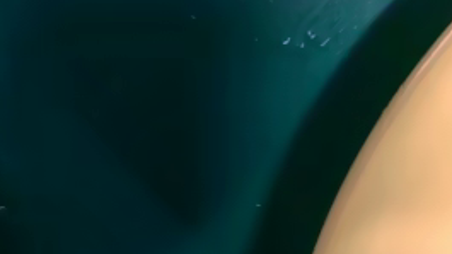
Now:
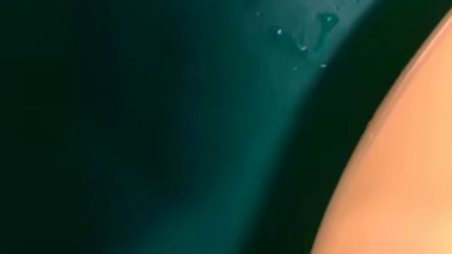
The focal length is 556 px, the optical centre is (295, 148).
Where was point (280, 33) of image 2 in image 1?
moved
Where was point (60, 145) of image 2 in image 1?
out of view
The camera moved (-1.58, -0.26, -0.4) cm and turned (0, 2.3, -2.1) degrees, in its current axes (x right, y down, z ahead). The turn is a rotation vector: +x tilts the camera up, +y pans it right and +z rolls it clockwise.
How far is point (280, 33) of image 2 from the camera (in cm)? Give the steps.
Same point in image 1: it moved, so can't triangulate
Depth ~ 8.5 cm
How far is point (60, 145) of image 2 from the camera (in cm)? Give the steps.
Same point in image 1: out of view, so can't triangulate
Depth ~ 8.5 cm
